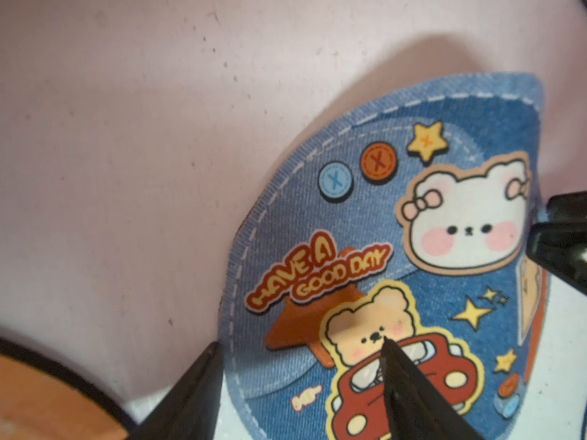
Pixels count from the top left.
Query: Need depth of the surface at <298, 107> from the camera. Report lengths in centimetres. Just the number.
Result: 9
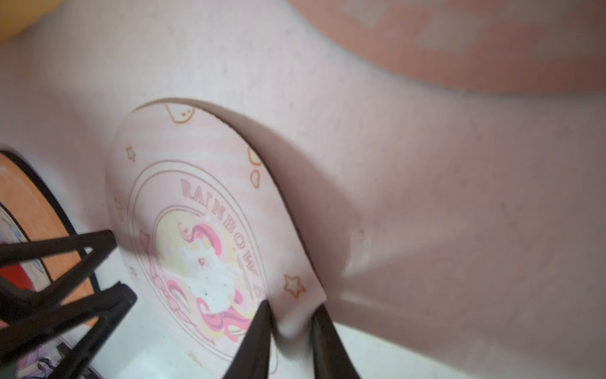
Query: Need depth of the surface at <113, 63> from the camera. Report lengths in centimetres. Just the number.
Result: 11
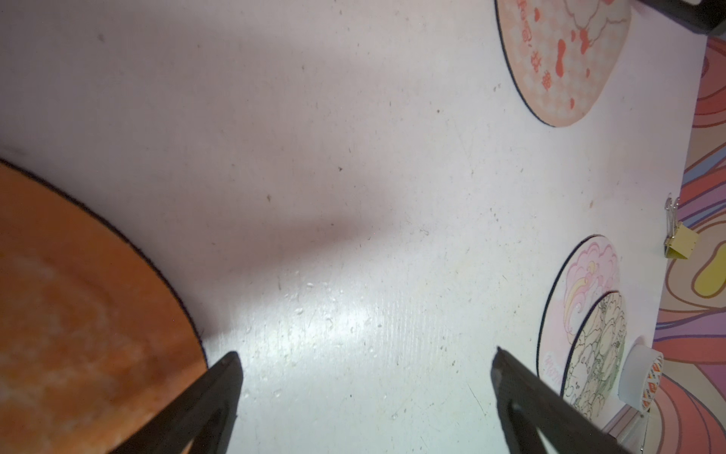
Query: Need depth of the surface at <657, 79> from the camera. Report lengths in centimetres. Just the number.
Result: 30
